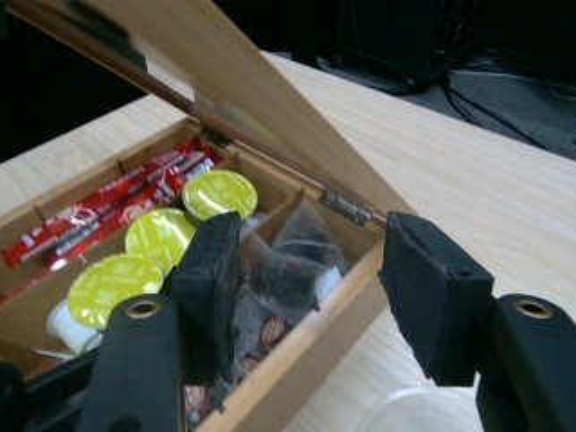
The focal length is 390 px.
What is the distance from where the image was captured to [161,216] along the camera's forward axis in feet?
0.875

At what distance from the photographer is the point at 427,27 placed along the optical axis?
1.542 m

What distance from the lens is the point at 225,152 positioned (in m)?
0.321

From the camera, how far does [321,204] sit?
273 mm

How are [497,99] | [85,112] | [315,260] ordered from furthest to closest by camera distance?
[497,99] > [85,112] > [315,260]

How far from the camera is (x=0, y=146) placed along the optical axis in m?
0.839

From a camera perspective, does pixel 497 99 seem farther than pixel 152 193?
Yes

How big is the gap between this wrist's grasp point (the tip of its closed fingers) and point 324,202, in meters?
0.163

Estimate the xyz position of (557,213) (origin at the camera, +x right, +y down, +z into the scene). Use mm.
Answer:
(245, -2, 360)

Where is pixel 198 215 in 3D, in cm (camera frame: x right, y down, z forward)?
(-6.1, -0.1, 26.7)

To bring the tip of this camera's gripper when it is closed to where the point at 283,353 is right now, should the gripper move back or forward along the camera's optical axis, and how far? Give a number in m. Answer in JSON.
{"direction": "forward", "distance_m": 0.082}

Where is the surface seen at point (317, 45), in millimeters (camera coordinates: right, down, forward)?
(127, -733, 1684)

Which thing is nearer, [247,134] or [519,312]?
[519,312]

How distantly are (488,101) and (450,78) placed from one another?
0.793 ft

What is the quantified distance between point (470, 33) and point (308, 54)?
841mm

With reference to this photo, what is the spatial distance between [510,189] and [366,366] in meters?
0.238

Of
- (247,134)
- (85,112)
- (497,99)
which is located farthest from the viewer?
(497,99)

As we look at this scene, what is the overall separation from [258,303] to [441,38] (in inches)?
69.29

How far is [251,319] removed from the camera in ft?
0.787

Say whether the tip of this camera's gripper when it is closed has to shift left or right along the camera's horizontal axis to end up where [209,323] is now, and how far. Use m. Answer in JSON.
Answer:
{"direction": "left", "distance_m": 0.019}

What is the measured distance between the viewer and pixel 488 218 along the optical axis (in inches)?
14.10

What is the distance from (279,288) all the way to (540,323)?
0.578 feet

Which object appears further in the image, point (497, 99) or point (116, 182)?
point (497, 99)

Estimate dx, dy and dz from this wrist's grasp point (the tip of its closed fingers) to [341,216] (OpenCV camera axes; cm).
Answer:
(3.0, -0.6, 15.3)

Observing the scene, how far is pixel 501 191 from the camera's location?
383 mm

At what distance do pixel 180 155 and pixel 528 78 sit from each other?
2047 millimetres

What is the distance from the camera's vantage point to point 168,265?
24.8cm
